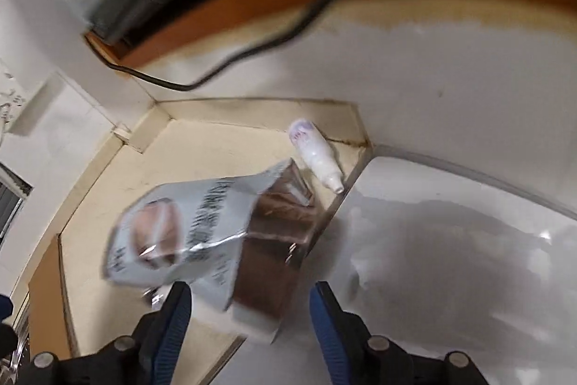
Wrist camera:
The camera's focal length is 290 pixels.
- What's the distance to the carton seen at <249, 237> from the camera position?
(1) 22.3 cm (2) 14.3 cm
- 2
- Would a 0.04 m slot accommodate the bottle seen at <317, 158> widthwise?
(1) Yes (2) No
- 1
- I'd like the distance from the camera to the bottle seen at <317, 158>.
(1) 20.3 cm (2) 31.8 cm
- 1
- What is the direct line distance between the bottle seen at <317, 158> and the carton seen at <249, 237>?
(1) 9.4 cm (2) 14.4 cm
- 1
